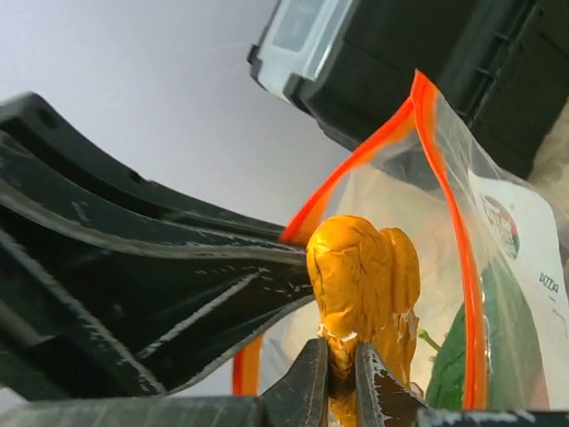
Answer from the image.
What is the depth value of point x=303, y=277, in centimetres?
I'd say 17.7 cm.
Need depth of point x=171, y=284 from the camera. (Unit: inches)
Maybe 6.4 in.
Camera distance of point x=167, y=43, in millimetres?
Around 546 mm.
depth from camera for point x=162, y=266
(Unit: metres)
About 0.159 m from the camera.
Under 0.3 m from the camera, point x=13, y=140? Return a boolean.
true
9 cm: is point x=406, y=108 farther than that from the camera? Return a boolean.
true
